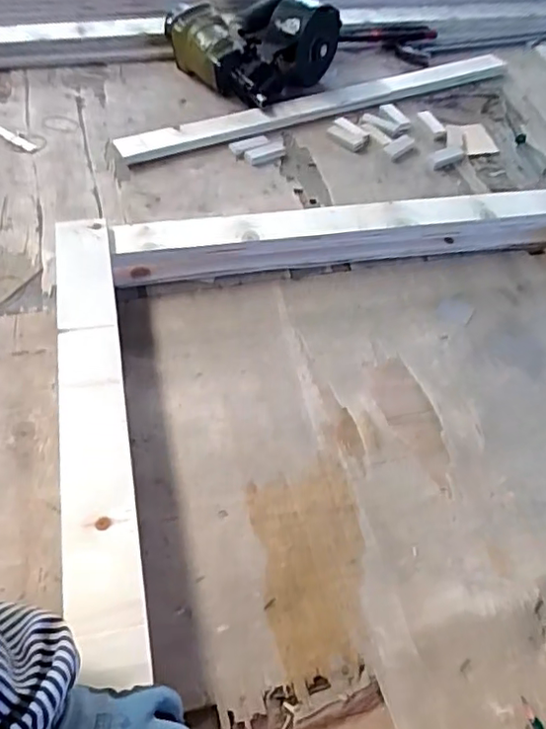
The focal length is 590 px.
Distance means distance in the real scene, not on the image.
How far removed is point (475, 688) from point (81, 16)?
1.288 metres

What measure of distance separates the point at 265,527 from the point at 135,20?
1014 mm

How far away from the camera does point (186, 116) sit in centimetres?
100.4

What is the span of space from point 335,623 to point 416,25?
1073 millimetres

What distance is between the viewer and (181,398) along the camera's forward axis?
0.650 metres

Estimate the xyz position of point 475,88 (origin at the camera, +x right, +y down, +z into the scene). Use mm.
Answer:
(351, -477, 1057)

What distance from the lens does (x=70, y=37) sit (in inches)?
45.05

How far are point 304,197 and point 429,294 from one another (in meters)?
0.247

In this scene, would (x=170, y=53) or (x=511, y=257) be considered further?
(x=170, y=53)

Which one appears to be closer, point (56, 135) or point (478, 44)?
point (56, 135)

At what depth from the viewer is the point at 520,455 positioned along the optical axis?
61.7cm

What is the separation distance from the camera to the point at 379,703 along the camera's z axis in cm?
46.2

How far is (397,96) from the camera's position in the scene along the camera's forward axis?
1023 mm

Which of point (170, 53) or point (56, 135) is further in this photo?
point (170, 53)

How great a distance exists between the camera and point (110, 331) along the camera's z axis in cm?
63.5

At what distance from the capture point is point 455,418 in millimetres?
638

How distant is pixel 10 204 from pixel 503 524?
31.05 inches

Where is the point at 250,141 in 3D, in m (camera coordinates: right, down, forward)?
(-0.036, -0.348, 0.948)

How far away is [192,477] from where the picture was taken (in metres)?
0.582

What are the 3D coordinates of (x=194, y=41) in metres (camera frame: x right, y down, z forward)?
(-0.134, -0.544, 1.031)

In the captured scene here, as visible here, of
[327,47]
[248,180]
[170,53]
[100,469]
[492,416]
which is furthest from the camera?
[170,53]

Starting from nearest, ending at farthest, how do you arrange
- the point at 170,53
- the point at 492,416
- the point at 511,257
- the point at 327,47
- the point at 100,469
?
the point at 100,469, the point at 492,416, the point at 511,257, the point at 327,47, the point at 170,53
